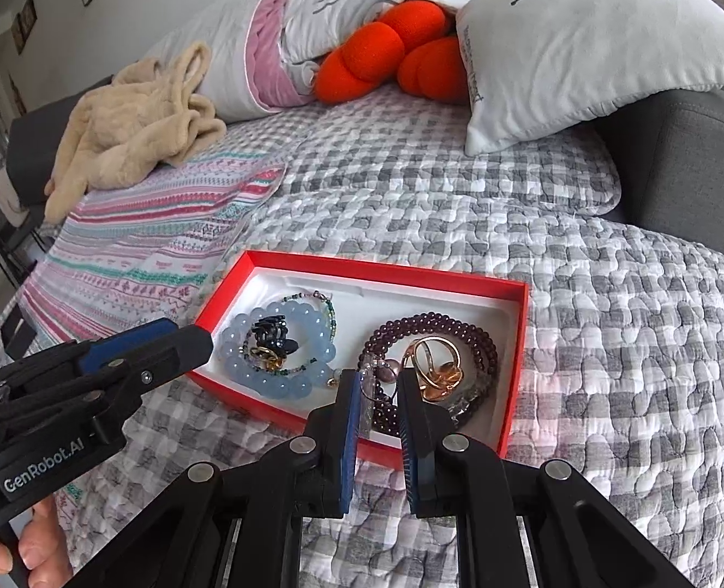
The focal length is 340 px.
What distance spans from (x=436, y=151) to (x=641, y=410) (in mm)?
365

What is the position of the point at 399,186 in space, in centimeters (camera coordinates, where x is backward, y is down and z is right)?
(-36.2, -12.1, 4.2)

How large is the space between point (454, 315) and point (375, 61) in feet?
1.888

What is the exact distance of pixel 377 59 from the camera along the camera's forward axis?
20.48 inches

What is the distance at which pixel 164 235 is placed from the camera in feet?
1.672

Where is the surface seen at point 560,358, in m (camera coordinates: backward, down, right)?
(-0.176, 0.039, 0.120)

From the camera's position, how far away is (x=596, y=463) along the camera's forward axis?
0.423 ft

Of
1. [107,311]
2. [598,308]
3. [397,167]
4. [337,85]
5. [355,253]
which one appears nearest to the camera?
[598,308]

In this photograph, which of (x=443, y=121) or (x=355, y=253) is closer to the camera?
(x=355, y=253)

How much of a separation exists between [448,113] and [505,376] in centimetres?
48.5

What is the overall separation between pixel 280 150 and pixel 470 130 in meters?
0.307

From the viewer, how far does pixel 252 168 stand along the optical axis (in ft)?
1.809

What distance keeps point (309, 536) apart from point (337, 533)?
0.017m

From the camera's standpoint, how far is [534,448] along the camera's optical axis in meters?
0.148

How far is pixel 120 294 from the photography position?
0.425 meters

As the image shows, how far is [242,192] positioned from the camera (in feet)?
1.478

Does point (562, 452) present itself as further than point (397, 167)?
No

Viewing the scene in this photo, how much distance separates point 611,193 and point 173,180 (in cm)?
76.7

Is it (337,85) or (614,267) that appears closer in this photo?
(614,267)

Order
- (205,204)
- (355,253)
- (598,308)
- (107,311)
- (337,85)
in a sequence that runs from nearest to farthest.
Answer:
(598,308)
(355,253)
(107,311)
(205,204)
(337,85)

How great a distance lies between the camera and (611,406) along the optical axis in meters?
0.147

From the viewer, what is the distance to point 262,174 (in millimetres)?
460

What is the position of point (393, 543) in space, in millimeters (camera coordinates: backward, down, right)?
(-135, 126, 14)
